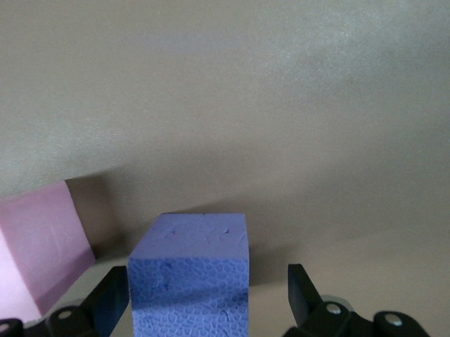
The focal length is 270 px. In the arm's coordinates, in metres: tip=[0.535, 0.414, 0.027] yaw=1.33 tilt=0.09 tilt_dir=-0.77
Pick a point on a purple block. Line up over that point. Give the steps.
Purple block: pixel (190, 276)
Where the gripper would land: (208, 268)
Offset right in the picture ≈ -0.005 m
Offset up in the picture ≈ 0.016 m (as if seen from straight overhead; perspective puts the point's pixel below the landing spot)
Picture right, in the arm's axes = (cos(yaw), sin(yaw)) = (cos(1.33), sin(1.33)) = (0.238, 0.971)
Picture up, in the arm's axes = (-sin(yaw), cos(yaw)) = (-0.971, 0.238)
Move = offset right * picture right + offset up * picture up = -0.005 * (0.238, 0.971) + 0.016 * (-0.971, 0.238) = (-0.017, -0.001) m
Target = tip + move = (0.535, 0.414) + (-0.017, -0.001) = (0.518, 0.413) m
Distance to move = sqrt((-0.017)^2 + (-0.001)^2) = 0.017 m
Lined up already (within 0.02 m)? 0.017 < 0.02, so yes
